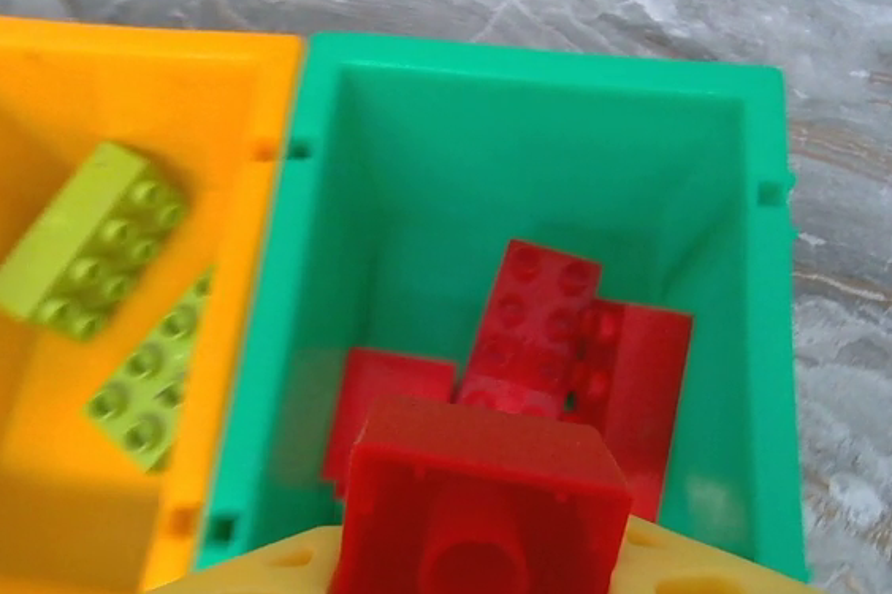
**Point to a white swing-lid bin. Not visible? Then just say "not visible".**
not visible

**How far is the green bin at (545, 62) from the tool's pointing line, up or down, in the wrist camera image? No need to be exact. Write numbers in words. Not visible? Then just say "not visible".**
up six centimetres

